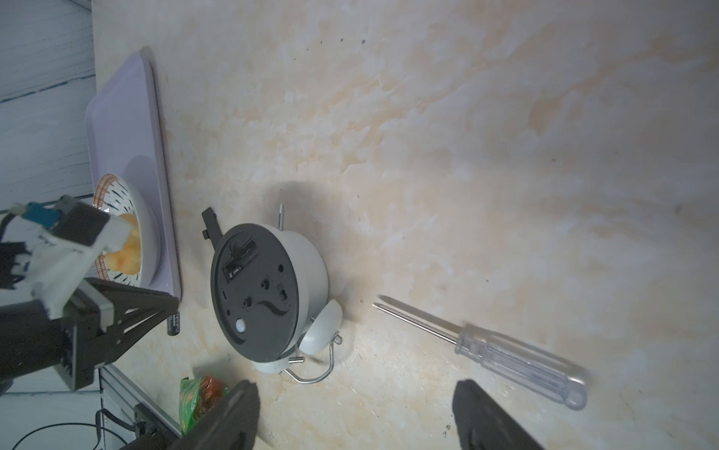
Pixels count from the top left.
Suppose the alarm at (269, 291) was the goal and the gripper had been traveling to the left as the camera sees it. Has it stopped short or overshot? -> stopped short
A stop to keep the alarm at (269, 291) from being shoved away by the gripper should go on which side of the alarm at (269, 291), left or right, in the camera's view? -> left
